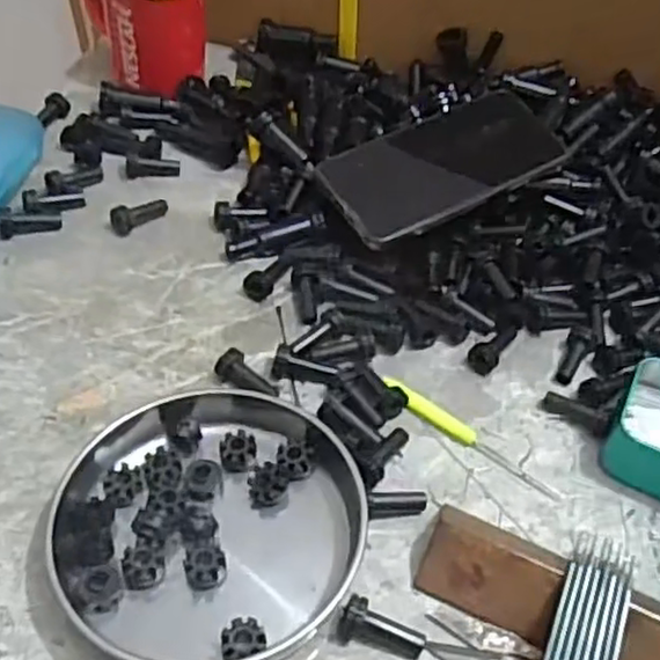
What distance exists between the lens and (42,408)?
1.400 ft

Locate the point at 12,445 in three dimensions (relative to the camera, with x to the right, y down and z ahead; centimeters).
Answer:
(-16.2, 5.9, 41.0)

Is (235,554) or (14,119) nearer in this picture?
(235,554)

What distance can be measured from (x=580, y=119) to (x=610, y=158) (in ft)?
0.127

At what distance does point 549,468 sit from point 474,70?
36.1cm

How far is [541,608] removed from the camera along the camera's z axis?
358mm

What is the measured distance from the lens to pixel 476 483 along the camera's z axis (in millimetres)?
420

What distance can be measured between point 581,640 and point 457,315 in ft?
0.689

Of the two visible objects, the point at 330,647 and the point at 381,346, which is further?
the point at 381,346

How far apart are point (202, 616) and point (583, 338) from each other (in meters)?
0.278

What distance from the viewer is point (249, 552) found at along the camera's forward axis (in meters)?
0.387

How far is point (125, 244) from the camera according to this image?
515 mm

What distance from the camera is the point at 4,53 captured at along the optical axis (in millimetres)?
1695

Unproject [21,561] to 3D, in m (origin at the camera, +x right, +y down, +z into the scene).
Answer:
(-0.141, 0.106, 0.370)

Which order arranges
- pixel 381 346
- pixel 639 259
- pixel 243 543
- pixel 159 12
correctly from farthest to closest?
pixel 159 12, pixel 639 259, pixel 381 346, pixel 243 543

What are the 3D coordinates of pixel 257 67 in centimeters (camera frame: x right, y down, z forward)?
(-6.2, -22.6, 67.5)

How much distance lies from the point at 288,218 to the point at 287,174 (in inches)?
1.86

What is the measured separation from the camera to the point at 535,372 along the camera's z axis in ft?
1.565

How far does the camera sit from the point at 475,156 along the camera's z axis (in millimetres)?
541

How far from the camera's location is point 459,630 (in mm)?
365

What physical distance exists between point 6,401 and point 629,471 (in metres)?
0.337

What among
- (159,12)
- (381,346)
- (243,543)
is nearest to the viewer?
(243,543)

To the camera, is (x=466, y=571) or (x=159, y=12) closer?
(x=466, y=571)
